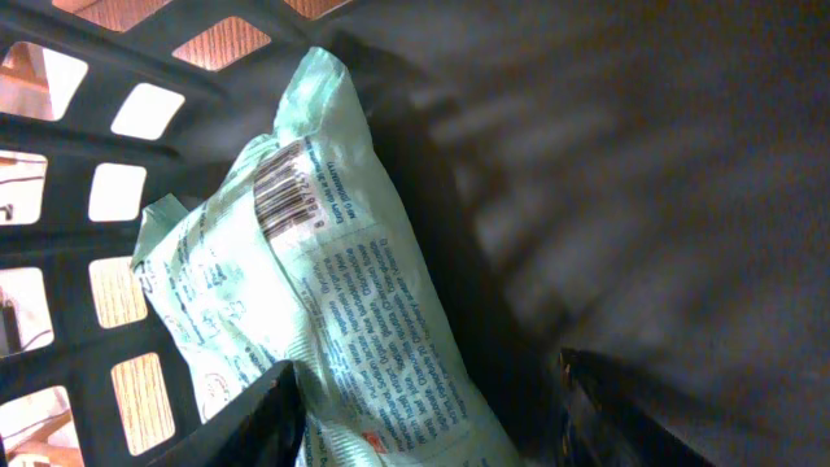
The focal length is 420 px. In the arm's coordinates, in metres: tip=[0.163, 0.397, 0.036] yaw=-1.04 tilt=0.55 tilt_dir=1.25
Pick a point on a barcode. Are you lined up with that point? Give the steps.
Barcode: at (287, 208)
Spot straight below the gripper: (411, 383)
Gap right in the image ≈ -0.022 m
Gap up in the image ≈ 0.039 m
Image right, in the arm's axes = (cos(yaw), sin(yaw)) = (cos(-1.04), sin(-1.04)) = (0.506, -0.862)
Image up, in the arm's axes = (-sin(yaw), cos(yaw)) = (0.862, 0.506)
Move = gap right * image right + gap up * image up = -0.022 * (0.506, -0.862) + 0.039 * (0.862, 0.506) = (0.022, 0.039) m
Target = tip + move = (0.163, 0.397) + (0.022, 0.039) = (0.185, 0.436) m
Length of the move = sqrt(0.022^2 + 0.039^2) = 0.045 m
Lined up (within 0.02 m)? 0.045 >= 0.02, so no
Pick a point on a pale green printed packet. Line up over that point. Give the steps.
Pale green printed packet: at (283, 276)
Spot straight below the gripper: (411, 383)
Gap right in the image ≈ -0.023 m
Gap up in the image ≈ 0.025 m
Image right, in the arm's axes = (cos(yaw), sin(yaw)) = (cos(-1.04), sin(-1.04)) = (0.506, -0.862)
Image up, in the arm's axes = (-sin(yaw), cos(yaw)) = (0.862, 0.506)
Move = gap right * image right + gap up * image up = -0.023 * (0.506, -0.862) + 0.025 * (0.862, 0.506) = (0.010, 0.032) m
Target = tip + move = (0.163, 0.397) + (0.010, 0.032) = (0.173, 0.429) m
Length of the move = sqrt(0.010^2 + 0.032^2) = 0.034 m
Lined up already (within 0.02 m)? 0.034 >= 0.02, so no
